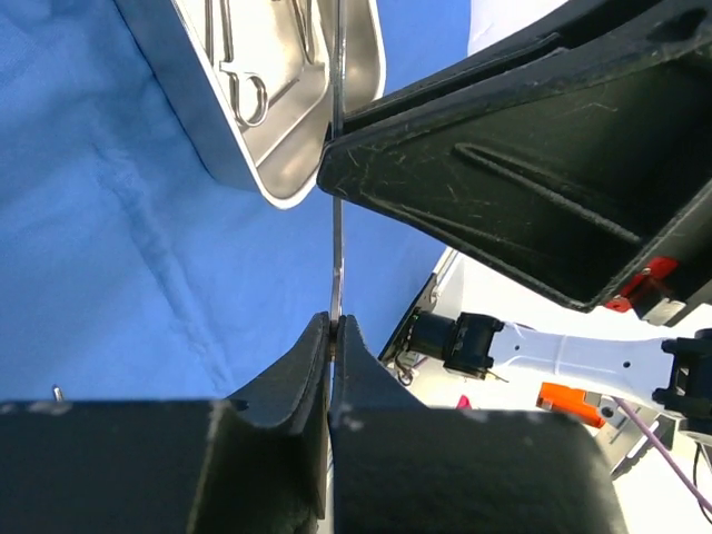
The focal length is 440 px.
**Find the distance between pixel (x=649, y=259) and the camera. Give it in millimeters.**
Somewhere near 107 millimeters.

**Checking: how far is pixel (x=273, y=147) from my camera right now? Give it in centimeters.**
Depth: 29.3 centimeters.

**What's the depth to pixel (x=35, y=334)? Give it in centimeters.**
Looks like 19.0 centimeters.

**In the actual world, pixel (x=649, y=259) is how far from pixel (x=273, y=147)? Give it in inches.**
They're about 9.4 inches apart.

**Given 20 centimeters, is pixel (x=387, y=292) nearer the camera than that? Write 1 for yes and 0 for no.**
0

